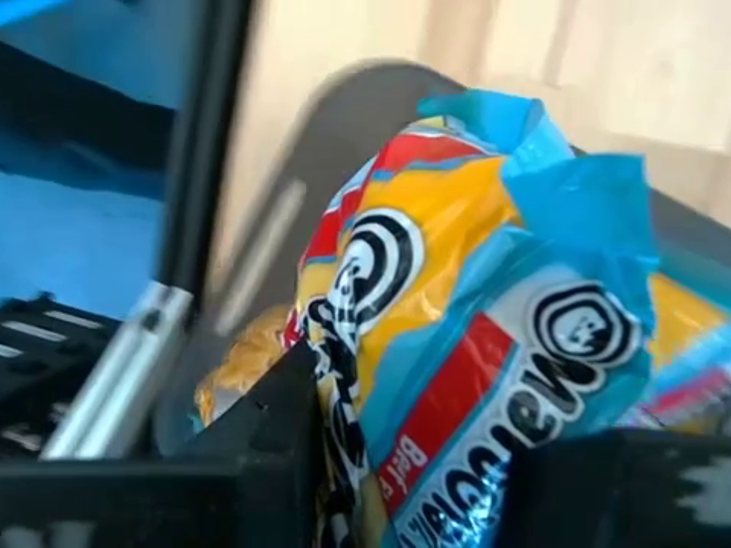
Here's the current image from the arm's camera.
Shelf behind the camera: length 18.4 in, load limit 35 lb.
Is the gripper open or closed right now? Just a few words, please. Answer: Partly open.
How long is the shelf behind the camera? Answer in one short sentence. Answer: The shelf behind the camera is 18.4 inches long.
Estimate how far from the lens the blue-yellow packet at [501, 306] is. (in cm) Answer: 7.1
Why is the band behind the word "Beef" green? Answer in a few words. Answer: It's red, not green.
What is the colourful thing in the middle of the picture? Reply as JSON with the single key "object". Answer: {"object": "noodle packet"}
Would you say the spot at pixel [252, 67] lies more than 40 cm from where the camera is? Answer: nope
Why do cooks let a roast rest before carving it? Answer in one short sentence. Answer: Resting helps the meat hold on to its juices when it's cut.
